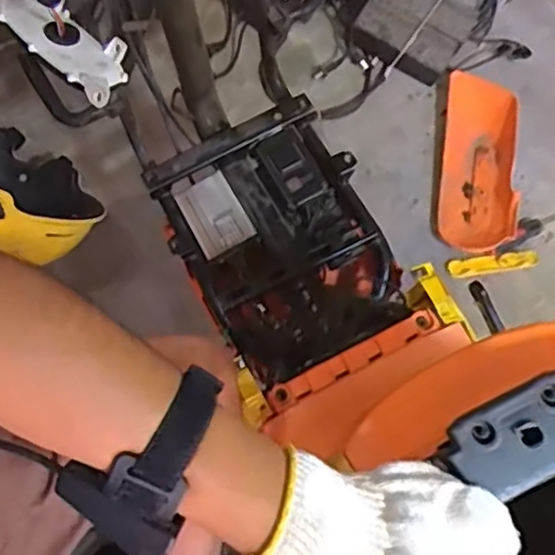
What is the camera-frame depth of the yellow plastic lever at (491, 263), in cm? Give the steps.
Opposite edges: (447, 271), (538, 258)
Actual size parallel to the image plane ≈ 14.4 cm
Size in pixels = √((538 − 447)² + (271 − 258)²) = 92 px
Focal length ≈ 670 px
Distance = focal length × actual size / size in pixels = 670 × 14.4 / 92 = 104.9 cm
